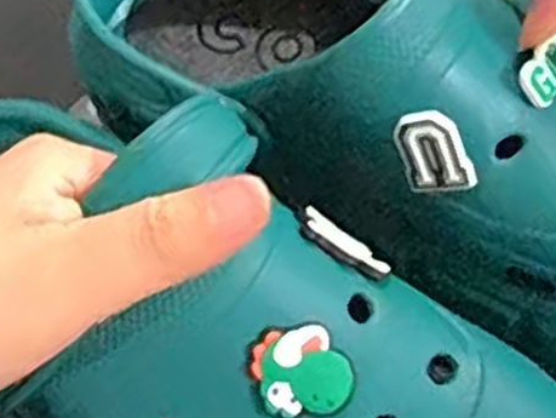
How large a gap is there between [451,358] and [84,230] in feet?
0.330

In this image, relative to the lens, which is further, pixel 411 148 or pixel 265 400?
pixel 411 148

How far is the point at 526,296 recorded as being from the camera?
27.3 centimetres

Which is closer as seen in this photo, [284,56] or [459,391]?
[459,391]

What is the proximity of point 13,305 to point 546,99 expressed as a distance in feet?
0.494

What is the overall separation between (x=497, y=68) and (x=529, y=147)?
0.079 feet

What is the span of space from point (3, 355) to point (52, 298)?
0.69 inches

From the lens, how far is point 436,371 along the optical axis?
23.7 cm

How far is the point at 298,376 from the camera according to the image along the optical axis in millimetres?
230

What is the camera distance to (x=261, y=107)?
0.287 metres

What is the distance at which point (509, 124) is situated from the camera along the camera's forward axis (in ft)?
0.834

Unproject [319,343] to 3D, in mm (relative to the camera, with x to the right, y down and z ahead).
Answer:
(11, 35, 232)

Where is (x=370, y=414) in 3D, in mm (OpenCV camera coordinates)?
(24, 54, 232)

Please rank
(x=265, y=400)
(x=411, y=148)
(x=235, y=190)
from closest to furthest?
(x=235, y=190)
(x=265, y=400)
(x=411, y=148)

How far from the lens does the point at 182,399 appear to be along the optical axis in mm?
237

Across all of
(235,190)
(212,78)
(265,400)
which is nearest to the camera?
(235,190)

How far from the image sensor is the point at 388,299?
9.60 inches

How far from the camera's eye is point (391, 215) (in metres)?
0.282

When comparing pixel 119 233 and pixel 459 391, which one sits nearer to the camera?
pixel 119 233

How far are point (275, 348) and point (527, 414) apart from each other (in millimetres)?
72

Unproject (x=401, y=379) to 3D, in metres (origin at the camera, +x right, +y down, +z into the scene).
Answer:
(0.033, 0.045, 0.235)

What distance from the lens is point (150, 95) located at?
299mm

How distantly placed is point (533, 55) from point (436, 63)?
0.090 feet
